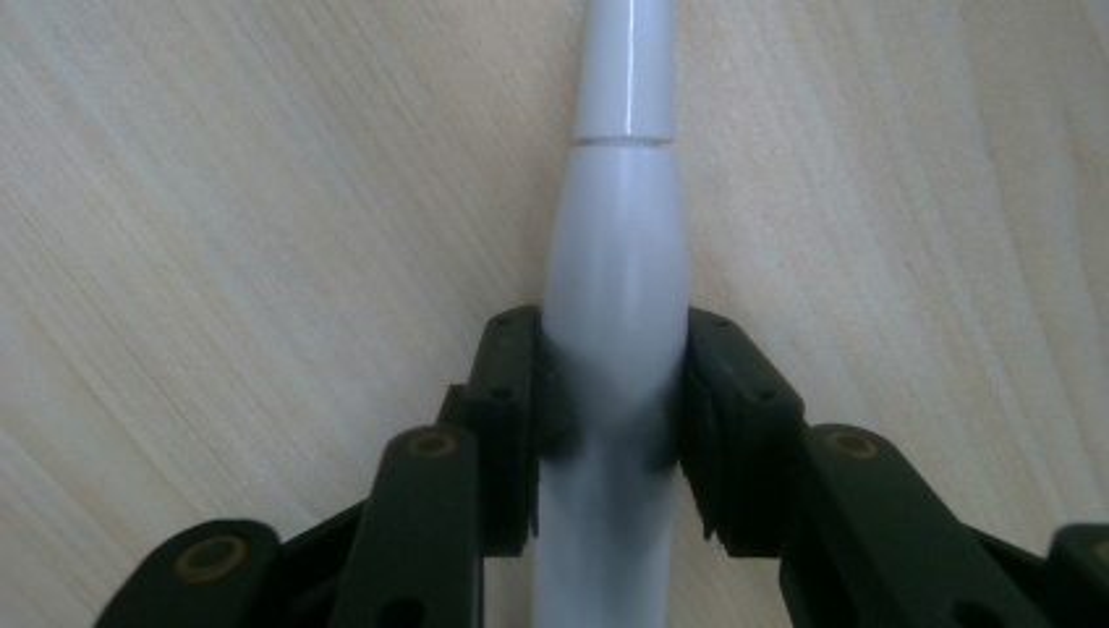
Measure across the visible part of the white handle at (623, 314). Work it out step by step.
Actual size ≈ 2.1 cm
Edge pixels: (542, 311), (686, 317)
Size in pixels = √((686 - 542)² + (317 - 311)²) = 144 px
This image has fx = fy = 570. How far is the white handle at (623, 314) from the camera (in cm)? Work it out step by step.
Depth = focal length × actual size / size in pixels = 570 × 2.1 / 144 = 8.3 cm
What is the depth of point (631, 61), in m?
0.076
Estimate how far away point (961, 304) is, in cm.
11.1
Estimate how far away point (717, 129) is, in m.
0.104
